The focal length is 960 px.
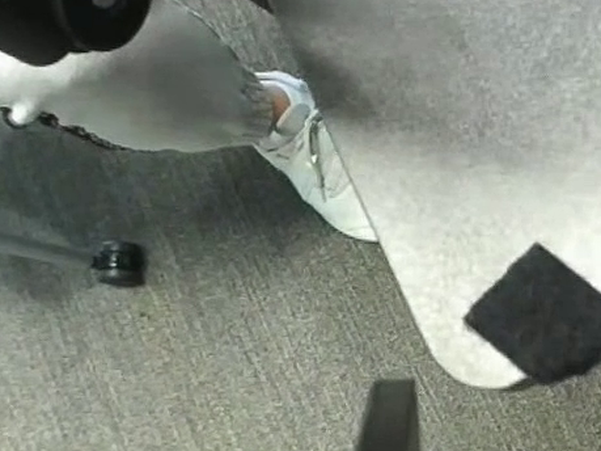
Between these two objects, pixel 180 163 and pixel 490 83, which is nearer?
pixel 490 83

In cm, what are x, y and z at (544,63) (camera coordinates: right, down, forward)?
(5.7, -3.9, 22.5)

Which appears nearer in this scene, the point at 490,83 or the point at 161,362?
the point at 490,83

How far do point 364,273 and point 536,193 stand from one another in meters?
0.845

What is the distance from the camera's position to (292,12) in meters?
0.264

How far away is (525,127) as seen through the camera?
22.4 cm

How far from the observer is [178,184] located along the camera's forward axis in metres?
1.197

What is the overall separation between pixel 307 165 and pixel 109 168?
0.322m

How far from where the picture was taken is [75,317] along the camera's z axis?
1.240m

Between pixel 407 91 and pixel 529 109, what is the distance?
1.28 inches

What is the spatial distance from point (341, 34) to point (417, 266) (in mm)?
66

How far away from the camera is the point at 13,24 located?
0.815ft

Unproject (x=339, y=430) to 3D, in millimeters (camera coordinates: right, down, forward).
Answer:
(42, 224, 1052)

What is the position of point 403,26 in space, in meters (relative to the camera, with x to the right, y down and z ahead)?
(0.026, -0.049, 0.246)

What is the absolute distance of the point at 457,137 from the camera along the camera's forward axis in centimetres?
23.2

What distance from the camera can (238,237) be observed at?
45.11 inches

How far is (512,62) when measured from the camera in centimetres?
22.9

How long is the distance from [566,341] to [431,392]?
0.781 metres

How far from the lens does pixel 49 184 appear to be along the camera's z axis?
4.253 feet

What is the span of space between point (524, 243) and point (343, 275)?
85.8 centimetres
